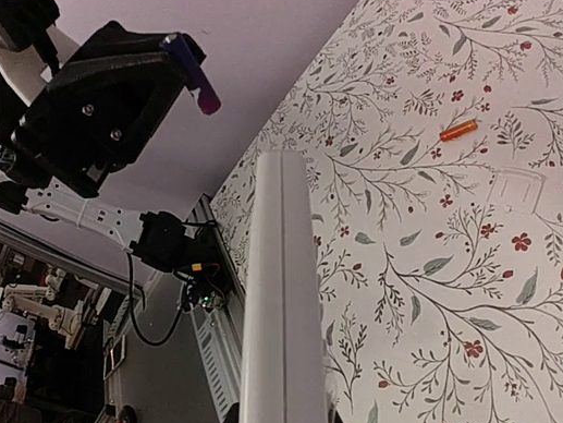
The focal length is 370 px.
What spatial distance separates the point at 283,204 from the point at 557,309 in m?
0.249

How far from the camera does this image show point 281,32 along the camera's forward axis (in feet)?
2.335

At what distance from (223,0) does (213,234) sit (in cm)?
46.0

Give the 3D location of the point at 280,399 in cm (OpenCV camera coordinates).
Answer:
(0.0, 3.3, 6.1)

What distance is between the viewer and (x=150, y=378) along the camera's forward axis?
65.5 cm

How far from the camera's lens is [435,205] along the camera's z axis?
1.150 feet

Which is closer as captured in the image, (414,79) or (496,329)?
(496,329)

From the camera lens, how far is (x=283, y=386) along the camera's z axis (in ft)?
0.205

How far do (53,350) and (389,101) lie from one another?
4.123 meters

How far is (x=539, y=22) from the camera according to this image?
32.1 cm

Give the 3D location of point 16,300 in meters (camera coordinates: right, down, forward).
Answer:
(-0.996, 0.324, 1.127)

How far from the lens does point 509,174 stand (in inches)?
11.64

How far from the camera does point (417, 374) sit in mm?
286

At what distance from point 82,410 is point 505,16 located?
12.297ft

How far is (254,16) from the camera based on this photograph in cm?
68.1

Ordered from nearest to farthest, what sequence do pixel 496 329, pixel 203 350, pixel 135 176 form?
pixel 496 329, pixel 203 350, pixel 135 176

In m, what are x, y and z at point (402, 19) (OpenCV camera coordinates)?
(0.197, -0.315, 0.533)

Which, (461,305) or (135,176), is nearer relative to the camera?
(461,305)

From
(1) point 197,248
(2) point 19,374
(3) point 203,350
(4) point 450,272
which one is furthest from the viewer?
(2) point 19,374

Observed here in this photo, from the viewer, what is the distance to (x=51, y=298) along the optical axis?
3.888 ft

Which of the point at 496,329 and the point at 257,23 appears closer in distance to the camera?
the point at 496,329

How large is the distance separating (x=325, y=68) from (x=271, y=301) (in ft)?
2.130

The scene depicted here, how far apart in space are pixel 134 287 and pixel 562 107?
0.904 m
